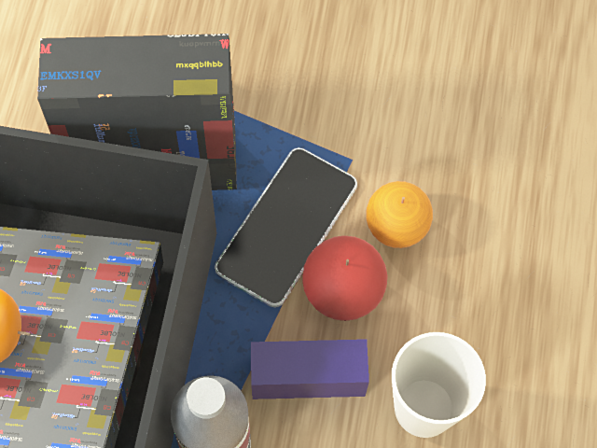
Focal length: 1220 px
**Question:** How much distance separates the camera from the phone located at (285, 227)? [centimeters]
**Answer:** 120.6 cm.

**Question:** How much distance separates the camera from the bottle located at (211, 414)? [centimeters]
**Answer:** 95.2 cm.

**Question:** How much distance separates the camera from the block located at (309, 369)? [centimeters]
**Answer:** 110.6 cm.

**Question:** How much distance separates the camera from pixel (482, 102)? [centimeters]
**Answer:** 127.3 cm.

